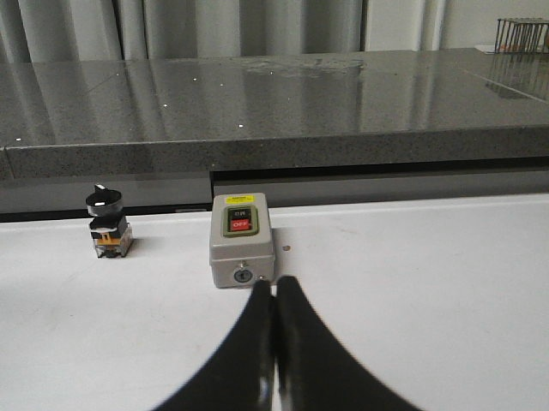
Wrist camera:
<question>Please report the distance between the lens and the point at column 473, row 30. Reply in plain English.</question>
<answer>The estimated depth of the point at column 473, row 30 from the camera is 1088 mm.</answer>
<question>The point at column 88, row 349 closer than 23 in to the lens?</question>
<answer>yes</answer>
